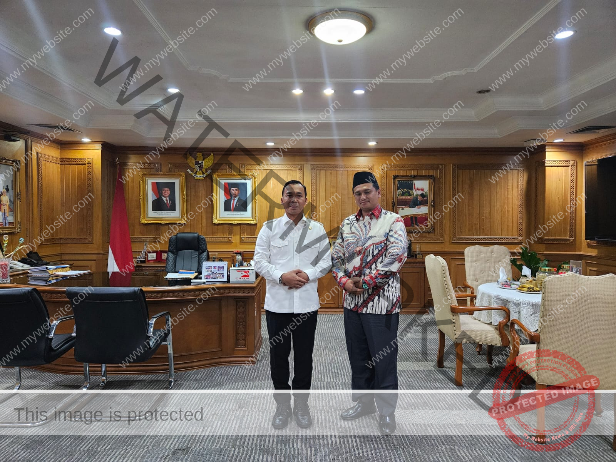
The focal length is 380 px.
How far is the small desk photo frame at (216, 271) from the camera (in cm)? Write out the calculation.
Edges: (201, 271), (227, 271)
Physical size ≈ 25.7 cm
Apparent size = 227 − 201 = 26 px
Distance = focal length × physical size ÷ apparent size = 380 × 25.7 ÷ 26 = 375.6 cm
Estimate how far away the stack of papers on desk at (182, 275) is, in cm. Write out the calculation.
Edges: (166, 275), (197, 274)
Physical size ≈ 32.3 cm
Apparent size = √((197 − 166)² + (275 − 274)²) = 31 px
Distance = focal length × physical size ÷ apparent size = 380 × 32.3 ÷ 31 = 395.9 cm
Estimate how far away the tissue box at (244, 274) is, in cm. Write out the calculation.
Edges: (229, 275), (255, 275)
Physical size ≈ 25.4 cm
Apparent size = 255 − 229 = 26 px
Distance = focal length × physical size ÷ apparent size = 380 × 25.4 ÷ 26 = 371.2 cm
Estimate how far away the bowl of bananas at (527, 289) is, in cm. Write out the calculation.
Edges: (517, 287), (541, 291)
Physical size ≈ 22.1 cm
Apparent size = √((541 − 517)² + (291 − 287)²) = 24 px
Distance = focal length × physical size ÷ apparent size = 380 × 22.1 ÷ 24 = 349.9 cm
